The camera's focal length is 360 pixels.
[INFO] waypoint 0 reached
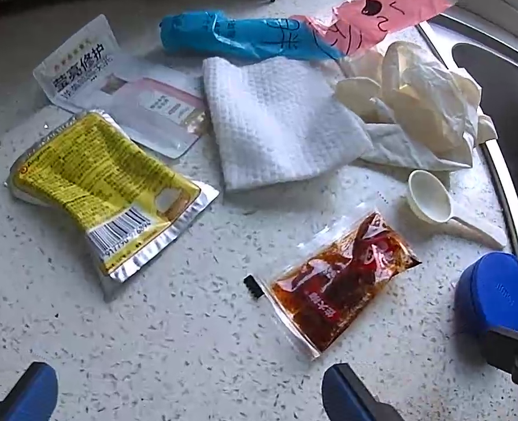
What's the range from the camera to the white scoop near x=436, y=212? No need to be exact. 17 centimeters
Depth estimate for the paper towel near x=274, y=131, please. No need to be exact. 18 centimeters
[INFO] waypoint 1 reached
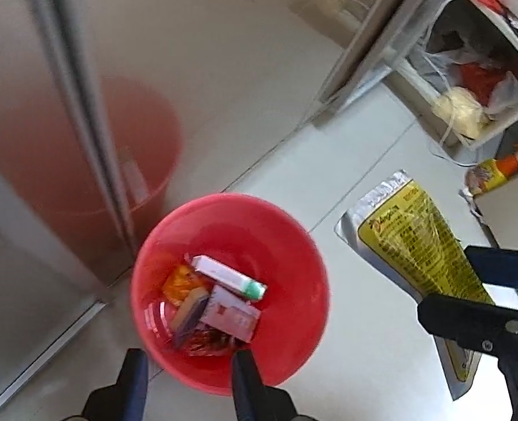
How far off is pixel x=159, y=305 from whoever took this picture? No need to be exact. 49 centimeters
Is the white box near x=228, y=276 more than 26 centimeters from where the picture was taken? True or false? true
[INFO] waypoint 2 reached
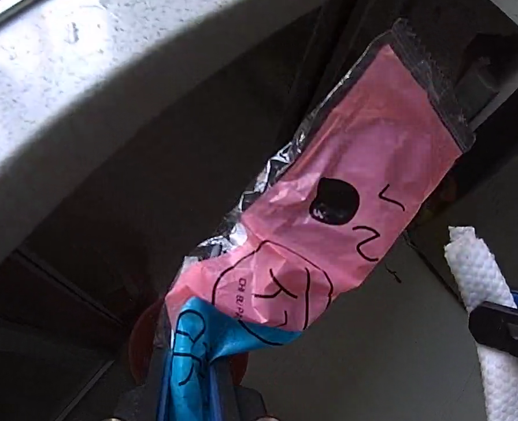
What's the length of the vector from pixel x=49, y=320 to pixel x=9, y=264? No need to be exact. 14 centimeters
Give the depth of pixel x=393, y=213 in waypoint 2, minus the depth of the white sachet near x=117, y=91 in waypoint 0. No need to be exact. -10 centimeters
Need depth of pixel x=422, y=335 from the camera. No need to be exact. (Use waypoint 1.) 66 centimeters
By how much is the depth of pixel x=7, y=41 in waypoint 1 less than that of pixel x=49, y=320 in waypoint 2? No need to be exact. 20 centimeters
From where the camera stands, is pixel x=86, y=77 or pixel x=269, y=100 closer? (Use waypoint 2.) pixel x=86, y=77
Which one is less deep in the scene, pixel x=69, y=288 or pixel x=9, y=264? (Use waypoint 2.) pixel x=9, y=264
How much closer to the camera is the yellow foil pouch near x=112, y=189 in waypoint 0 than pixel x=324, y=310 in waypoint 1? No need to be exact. 21 centimeters
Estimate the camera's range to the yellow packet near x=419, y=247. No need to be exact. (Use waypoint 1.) 13 centimeters
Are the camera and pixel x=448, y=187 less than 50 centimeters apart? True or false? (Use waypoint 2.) false
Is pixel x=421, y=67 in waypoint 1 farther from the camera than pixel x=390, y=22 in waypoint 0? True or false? true
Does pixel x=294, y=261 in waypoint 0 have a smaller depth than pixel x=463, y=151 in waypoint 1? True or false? true
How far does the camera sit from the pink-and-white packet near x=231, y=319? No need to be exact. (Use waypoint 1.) 48 centimeters
